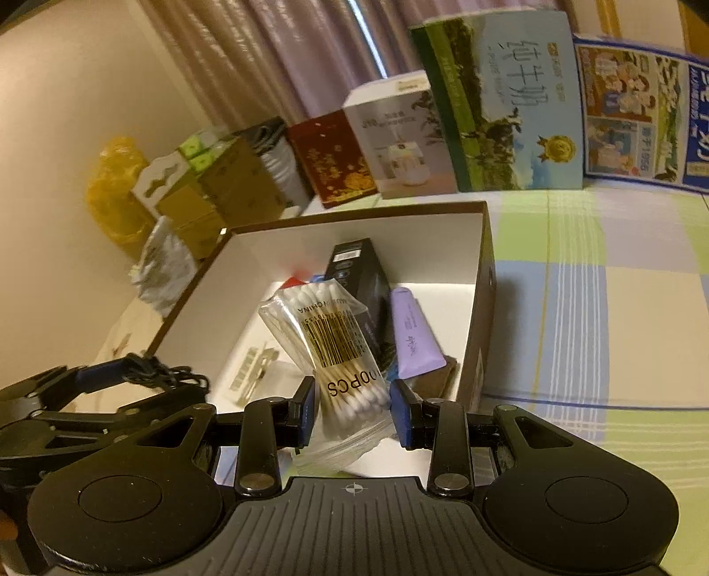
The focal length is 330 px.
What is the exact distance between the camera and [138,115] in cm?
124.1

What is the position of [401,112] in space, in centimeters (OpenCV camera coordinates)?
(6.7, -27.6, 40.9)

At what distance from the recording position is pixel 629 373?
233mm

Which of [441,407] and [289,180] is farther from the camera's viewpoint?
[289,180]

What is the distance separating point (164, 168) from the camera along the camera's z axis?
1.219 m

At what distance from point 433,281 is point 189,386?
30.2 cm

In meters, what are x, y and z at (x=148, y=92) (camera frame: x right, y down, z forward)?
(-1.098, -1.148, 1.243)

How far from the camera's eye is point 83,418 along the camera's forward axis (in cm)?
10.9

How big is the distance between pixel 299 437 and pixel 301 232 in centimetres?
33.5

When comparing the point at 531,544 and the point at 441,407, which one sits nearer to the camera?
the point at 531,544

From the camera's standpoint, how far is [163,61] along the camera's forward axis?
123.5 cm

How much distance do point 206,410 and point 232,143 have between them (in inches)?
51.64

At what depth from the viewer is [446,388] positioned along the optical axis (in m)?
0.297

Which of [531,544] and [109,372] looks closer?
[531,544]

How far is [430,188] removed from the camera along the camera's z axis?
1.656ft

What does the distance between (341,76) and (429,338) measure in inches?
55.20

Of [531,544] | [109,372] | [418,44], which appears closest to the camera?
[531,544]

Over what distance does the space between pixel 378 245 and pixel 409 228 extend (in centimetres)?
4.9

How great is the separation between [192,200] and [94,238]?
0.698 metres

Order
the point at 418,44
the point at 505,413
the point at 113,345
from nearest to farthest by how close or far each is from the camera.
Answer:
the point at 505,413, the point at 418,44, the point at 113,345

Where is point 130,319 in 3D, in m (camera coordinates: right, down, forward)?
(-1.062, 0.058, 1.318)

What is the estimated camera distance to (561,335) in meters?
0.291

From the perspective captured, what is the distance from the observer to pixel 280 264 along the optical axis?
472 millimetres
